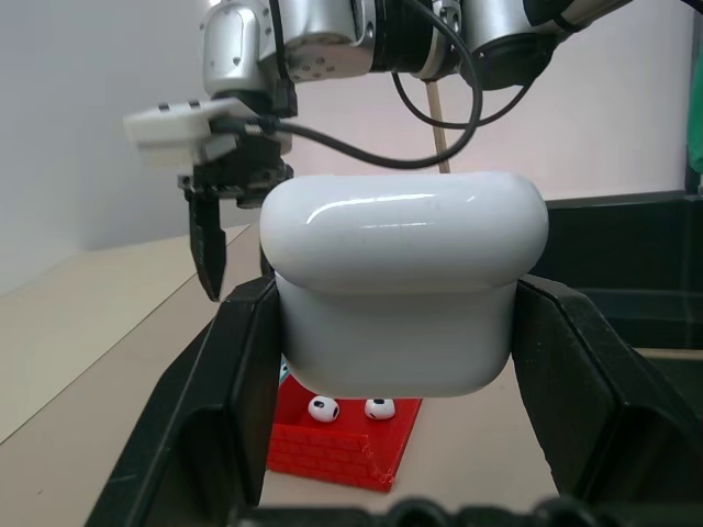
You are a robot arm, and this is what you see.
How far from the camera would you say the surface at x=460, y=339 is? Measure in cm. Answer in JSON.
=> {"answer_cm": 8.7}
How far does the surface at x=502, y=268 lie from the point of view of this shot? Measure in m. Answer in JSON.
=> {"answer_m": 0.072}
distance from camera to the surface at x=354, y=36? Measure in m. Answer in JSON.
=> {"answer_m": 0.261}
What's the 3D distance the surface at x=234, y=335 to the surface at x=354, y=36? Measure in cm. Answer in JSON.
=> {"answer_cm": 24.2}
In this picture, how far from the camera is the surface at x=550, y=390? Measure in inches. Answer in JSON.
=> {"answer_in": 2.9}
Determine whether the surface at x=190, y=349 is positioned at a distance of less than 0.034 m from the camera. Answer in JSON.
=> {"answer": false}
